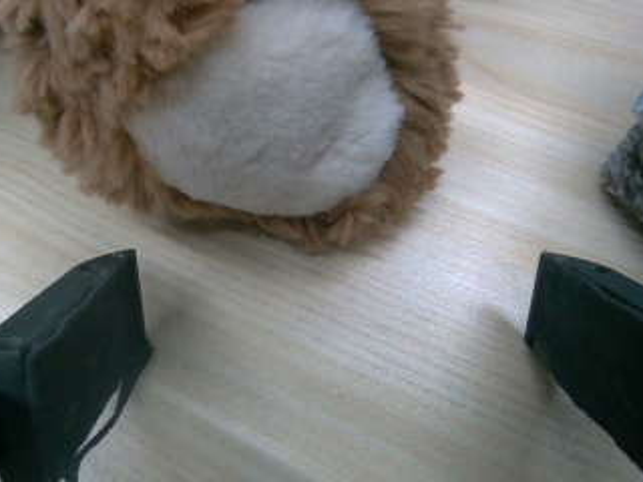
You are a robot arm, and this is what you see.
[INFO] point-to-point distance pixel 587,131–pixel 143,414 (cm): 14
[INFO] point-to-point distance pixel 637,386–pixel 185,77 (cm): 9
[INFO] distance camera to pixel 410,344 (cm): 10
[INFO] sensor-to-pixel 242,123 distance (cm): 8
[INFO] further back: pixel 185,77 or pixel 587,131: pixel 587,131
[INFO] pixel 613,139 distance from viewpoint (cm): 13
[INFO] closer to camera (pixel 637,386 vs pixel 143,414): pixel 637,386
